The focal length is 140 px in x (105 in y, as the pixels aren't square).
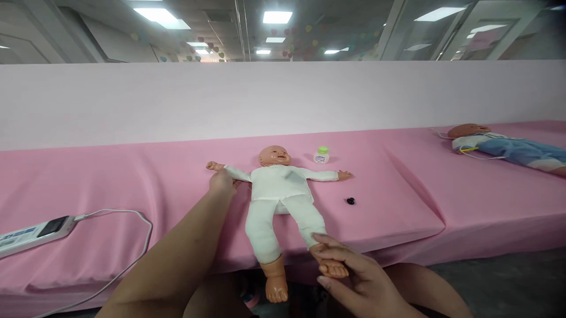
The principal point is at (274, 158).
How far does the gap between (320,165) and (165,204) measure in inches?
21.93

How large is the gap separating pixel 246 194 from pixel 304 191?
0.186m

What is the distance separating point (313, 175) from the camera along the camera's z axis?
465mm

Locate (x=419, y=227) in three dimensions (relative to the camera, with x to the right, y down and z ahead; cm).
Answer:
(35.1, 22.2, 34.1)

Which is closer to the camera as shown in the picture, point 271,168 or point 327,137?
point 271,168

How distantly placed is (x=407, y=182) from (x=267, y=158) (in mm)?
489

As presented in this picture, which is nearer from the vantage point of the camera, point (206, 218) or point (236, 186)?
point (206, 218)

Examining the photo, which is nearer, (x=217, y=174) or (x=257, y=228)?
(x=257, y=228)

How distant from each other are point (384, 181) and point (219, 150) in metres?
0.732

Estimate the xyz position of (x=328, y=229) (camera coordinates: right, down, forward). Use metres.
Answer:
(0.131, 0.226, 0.340)

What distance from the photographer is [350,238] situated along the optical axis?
0.329m

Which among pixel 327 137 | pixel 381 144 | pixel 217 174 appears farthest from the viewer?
pixel 327 137

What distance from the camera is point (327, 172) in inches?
18.70

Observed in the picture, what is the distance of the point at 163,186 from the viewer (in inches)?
19.40

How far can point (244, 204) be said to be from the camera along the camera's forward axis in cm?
41.7

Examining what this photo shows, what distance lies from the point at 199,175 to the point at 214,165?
13.9 cm

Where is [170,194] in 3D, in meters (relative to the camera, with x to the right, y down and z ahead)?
(-0.335, 0.156, 0.458)

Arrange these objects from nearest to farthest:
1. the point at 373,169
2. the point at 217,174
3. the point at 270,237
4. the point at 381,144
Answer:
the point at 270,237
the point at 217,174
the point at 373,169
the point at 381,144

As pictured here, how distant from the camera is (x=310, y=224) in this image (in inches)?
10.95

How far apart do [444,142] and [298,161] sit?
941 mm

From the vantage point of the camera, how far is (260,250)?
0.859ft

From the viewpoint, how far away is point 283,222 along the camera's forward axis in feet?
1.148

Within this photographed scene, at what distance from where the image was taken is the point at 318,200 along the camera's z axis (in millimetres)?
414
